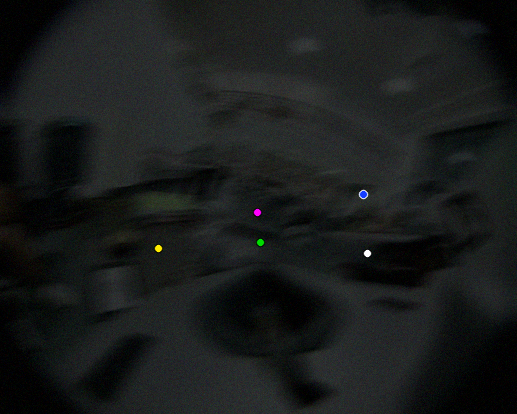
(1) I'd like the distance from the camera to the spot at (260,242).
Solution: Around 1.8ft.
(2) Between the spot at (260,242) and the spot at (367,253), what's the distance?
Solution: They're about 1.6ft apart.
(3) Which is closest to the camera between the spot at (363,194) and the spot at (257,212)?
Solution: Closer: the spot at (257,212)
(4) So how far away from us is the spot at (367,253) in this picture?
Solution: The depth is 0.3ft.
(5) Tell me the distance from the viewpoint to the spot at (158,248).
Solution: The spot at (158,248) sits about 1.1ft away.
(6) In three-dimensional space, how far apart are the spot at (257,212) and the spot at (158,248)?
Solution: Somewhere around 8.3ft.
